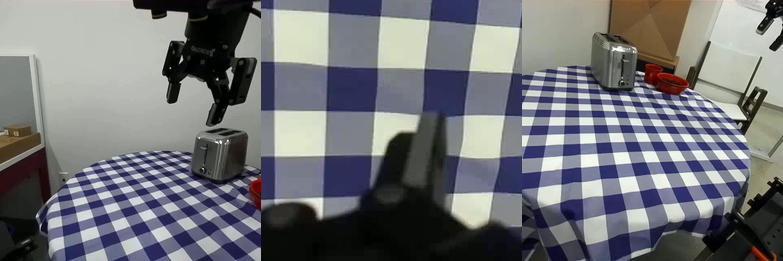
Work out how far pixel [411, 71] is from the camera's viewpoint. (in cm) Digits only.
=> 51.4
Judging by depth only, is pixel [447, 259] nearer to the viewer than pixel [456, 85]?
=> yes
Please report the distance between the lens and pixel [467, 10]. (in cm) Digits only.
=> 49.3
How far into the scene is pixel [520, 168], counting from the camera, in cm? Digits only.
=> 58.3
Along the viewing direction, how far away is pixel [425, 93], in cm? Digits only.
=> 52.7
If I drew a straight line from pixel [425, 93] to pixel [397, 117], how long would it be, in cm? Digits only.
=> 3.3
